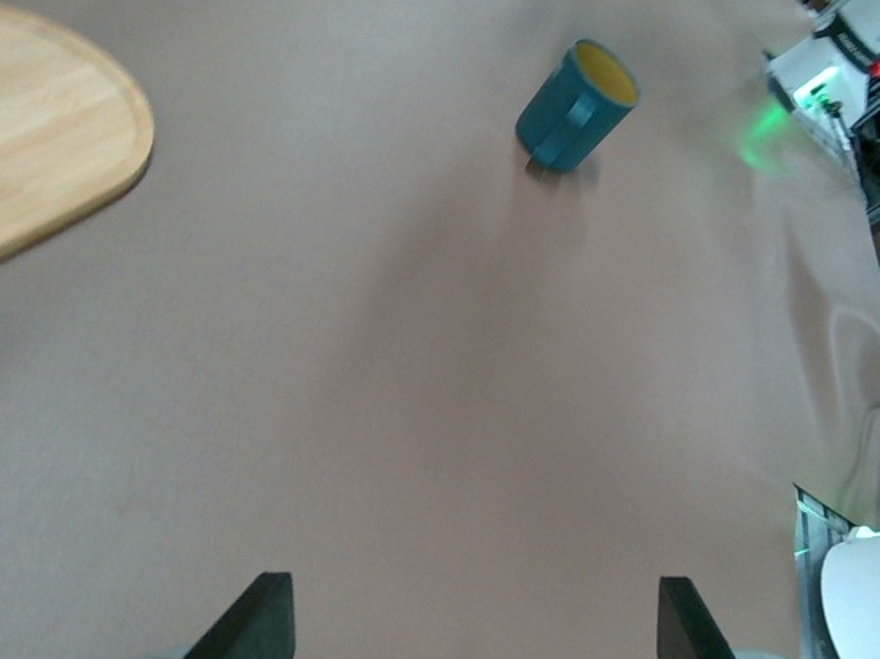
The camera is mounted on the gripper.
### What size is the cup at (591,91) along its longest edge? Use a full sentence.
The actual length of the cup at (591,91) is close to 12.4 centimeters.

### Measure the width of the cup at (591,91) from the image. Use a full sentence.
The real-world width of the cup at (591,91) is close to 7.2 centimeters.

